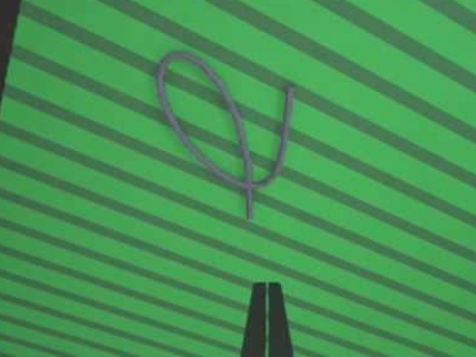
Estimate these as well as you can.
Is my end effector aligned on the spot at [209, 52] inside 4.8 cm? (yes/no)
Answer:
no
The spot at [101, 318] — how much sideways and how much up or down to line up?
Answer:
left by 20.3 cm / down by 27.4 cm
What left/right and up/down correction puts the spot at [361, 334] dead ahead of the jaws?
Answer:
right by 12.2 cm / down by 30.2 cm
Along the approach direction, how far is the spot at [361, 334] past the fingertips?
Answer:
18.1 cm
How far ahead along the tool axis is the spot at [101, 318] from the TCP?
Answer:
17.9 cm
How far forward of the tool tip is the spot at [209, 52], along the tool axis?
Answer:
18.9 cm
